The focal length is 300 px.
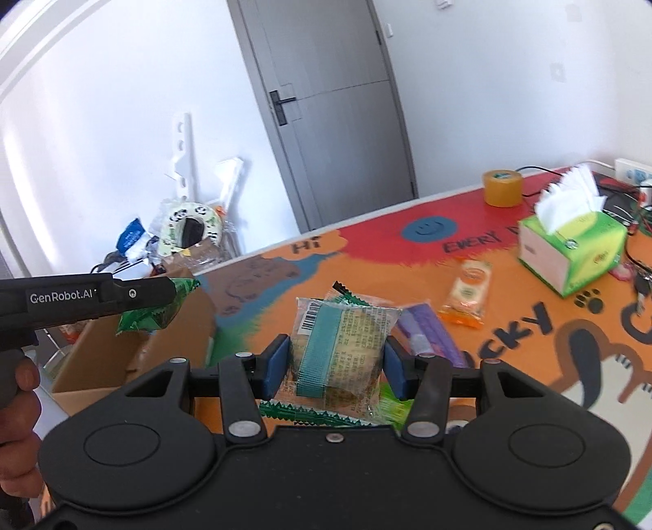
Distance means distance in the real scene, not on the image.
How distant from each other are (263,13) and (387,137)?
1.165 meters

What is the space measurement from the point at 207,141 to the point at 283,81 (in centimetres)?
59.7

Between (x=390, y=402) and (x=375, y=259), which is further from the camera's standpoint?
(x=375, y=259)

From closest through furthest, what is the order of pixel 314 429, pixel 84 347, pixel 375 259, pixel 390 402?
pixel 314 429, pixel 390 402, pixel 84 347, pixel 375 259

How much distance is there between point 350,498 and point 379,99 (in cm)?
204.3

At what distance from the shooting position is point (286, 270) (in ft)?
1.635

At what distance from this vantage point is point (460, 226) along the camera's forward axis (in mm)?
469

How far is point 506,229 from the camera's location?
427mm

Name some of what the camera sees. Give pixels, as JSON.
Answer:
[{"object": "clear-wrapped cake", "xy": [340, 359]}]

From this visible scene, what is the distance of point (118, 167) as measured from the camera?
159.3 centimetres

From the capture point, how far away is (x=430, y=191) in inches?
71.97

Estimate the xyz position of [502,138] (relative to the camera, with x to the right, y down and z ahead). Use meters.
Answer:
(0.618, -0.483, 0.925)

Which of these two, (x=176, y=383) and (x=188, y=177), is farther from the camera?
(x=188, y=177)

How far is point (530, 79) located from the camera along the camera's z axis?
645 millimetres

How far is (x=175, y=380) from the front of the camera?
73 mm

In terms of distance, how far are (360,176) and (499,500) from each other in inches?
80.10

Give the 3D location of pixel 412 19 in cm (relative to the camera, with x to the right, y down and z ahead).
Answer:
(38.6, -123.9, 109.6)

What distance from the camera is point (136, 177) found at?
5.449 ft
